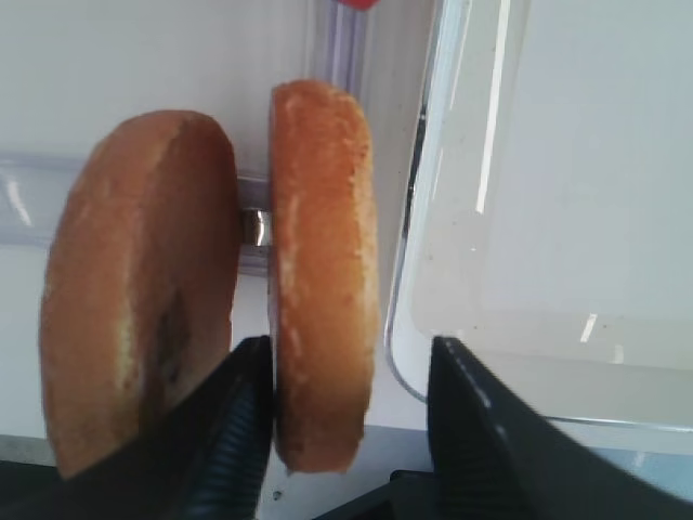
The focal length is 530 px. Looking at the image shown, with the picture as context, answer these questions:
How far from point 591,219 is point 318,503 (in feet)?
1.53

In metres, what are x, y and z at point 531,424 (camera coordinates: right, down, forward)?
(0.028, 0.029, 0.081)

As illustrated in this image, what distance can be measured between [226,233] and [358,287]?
0.07 meters

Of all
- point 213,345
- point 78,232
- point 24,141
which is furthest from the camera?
point 24,141

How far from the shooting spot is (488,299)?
197 millimetres

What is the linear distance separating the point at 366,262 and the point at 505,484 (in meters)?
0.04

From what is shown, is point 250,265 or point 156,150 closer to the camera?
point 156,150

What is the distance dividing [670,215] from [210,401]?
0.17 metres

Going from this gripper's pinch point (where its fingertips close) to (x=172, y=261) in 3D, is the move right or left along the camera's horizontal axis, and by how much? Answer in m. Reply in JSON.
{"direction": "left", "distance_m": 0.037}

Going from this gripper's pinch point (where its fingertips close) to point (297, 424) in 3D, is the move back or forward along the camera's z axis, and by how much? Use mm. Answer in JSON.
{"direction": "back", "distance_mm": 23}

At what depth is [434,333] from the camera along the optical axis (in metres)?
0.20

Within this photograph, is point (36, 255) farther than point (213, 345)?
Yes

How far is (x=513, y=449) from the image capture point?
0.242 ft

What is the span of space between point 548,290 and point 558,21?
92 mm

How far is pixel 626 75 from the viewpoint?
16.4cm

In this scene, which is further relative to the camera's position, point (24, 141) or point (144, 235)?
point (24, 141)

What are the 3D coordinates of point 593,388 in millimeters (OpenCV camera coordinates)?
(91, 56, 198)

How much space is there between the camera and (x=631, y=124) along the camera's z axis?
0.17 m

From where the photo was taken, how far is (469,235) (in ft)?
0.61

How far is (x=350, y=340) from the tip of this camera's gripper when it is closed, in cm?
3.1

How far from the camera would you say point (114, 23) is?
162 millimetres

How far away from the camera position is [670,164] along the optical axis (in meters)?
0.17

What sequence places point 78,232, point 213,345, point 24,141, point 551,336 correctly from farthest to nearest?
1. point 551,336
2. point 24,141
3. point 213,345
4. point 78,232

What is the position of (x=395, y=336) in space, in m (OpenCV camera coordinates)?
(0.017, 0.036, 0.192)

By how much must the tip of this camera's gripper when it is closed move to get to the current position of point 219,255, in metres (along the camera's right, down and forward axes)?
(-0.037, -0.023, 0.026)

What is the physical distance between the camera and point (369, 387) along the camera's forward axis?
98mm

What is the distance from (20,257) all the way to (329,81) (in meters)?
0.13
